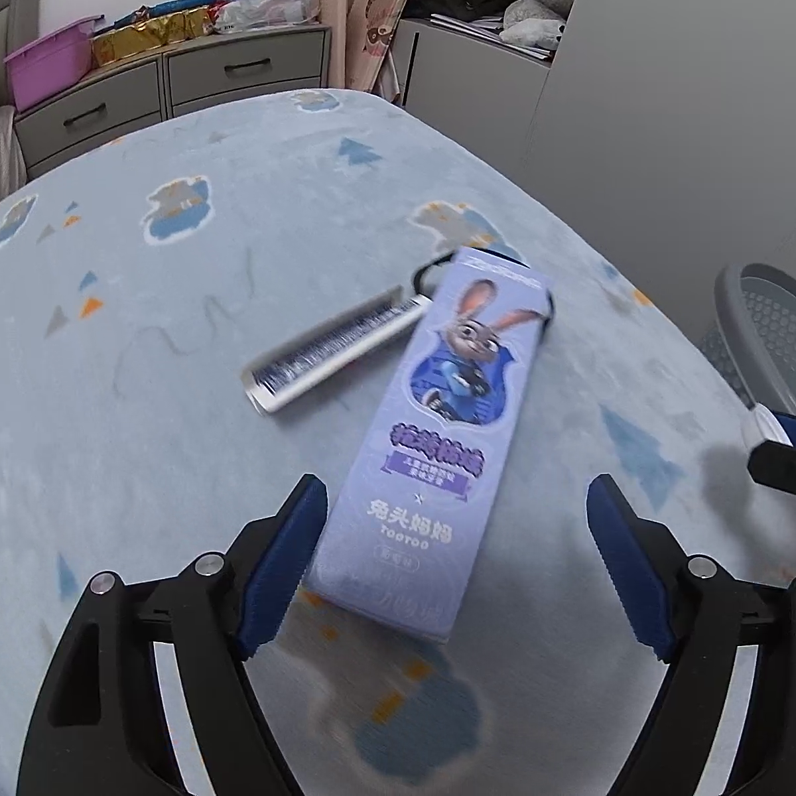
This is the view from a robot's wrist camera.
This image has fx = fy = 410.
Query: Toward the purple Zootopia toothpaste box at (406,525) in the image: is the grey perforated bin at (778,345) moved up or down?
A) up
B) down
Result: B)
Query: Depth check: is the purple Zootopia toothpaste box at (406,525) closer to or farther from the camera than the grey perforated bin at (778,345) is? Select closer or farther.
A) closer
B) farther
Result: A)
Query: Is the purple Zootopia toothpaste box at (406,525) narrow enough to fit between fingers that open to 1.8 cm?
A) Yes
B) No
Result: B)
Query: Which horizontal direction should the grey perforated bin at (778,345) be moved so that it is in the centre of the image, not off to one side?
A) right
B) left
Result: B)
